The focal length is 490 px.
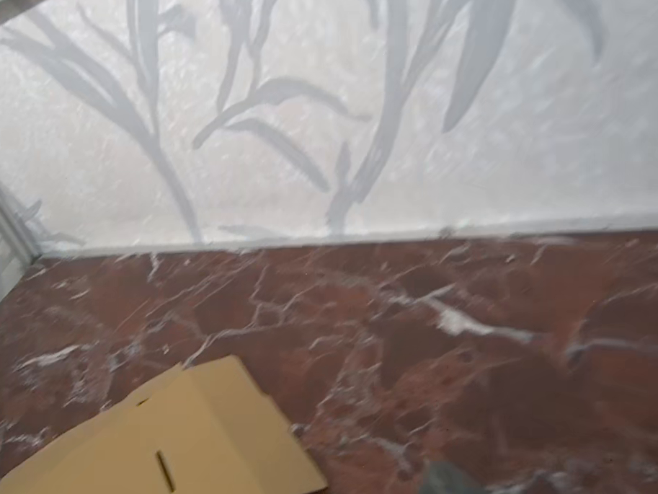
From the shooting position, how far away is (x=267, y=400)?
1.456ft

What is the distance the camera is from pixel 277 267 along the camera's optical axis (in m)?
0.574

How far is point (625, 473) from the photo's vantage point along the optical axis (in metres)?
0.357

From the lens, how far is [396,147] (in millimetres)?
538

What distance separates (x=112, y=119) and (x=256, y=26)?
24.3 centimetres

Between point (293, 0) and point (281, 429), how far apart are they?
36.0 centimetres

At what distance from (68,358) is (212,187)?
27.4 centimetres

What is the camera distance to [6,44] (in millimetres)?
549

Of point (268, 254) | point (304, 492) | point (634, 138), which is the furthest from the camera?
point (268, 254)

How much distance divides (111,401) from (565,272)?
1.394ft

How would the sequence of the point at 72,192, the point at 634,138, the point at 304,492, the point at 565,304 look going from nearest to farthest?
the point at 304,492
the point at 565,304
the point at 634,138
the point at 72,192

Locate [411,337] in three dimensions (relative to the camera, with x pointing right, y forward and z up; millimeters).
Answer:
(62, 461, -69)

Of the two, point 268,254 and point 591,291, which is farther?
point 268,254

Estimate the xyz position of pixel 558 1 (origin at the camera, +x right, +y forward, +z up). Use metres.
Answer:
(0.165, 0.434, 0.178)

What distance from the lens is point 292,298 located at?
20.86 inches

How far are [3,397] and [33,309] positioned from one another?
0.157 m

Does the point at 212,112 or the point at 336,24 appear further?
the point at 212,112

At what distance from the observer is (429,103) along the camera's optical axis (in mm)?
503

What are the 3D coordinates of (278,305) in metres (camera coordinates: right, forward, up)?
(-0.056, 0.528, -0.057)

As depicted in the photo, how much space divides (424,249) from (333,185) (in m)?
0.117

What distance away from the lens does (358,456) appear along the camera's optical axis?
394mm

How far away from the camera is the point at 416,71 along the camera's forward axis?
48.5cm

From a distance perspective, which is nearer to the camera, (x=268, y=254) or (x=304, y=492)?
(x=304, y=492)
